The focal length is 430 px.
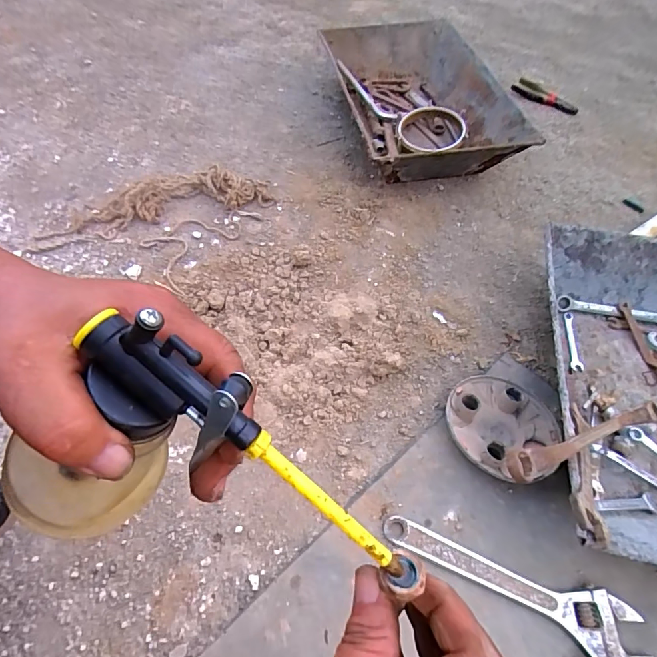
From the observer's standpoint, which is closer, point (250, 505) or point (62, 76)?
point (250, 505)

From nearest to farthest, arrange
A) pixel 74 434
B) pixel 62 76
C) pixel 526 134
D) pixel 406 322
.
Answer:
pixel 74 434
pixel 406 322
pixel 526 134
pixel 62 76

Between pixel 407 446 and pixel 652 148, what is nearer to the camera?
pixel 407 446

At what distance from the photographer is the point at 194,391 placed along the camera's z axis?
16.8 cm

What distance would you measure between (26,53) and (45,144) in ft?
1.406

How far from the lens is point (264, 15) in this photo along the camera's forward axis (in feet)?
4.043

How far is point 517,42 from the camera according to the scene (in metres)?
1.137

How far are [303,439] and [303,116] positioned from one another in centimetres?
73.8

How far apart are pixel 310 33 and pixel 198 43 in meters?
0.308

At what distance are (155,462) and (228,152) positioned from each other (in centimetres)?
83.0

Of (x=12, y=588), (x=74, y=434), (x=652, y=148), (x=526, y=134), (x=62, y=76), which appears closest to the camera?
(x=74, y=434)

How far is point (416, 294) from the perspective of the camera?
0.718m

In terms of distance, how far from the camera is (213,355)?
0.189 metres

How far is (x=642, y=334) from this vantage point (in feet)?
2.198

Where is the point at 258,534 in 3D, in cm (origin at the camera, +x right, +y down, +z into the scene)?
(-8.4, 24.9, 52.4)

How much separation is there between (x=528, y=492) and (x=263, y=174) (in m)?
0.733

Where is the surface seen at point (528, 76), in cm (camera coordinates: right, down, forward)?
(47.3, -59.8, 102.4)

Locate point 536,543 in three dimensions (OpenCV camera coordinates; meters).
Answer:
(0.245, 0.254, 0.510)

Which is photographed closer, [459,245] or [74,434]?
[74,434]

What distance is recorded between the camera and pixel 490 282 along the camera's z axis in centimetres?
73.9

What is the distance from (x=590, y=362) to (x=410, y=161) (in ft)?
1.439

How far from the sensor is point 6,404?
15.4cm

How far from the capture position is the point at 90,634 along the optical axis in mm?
462
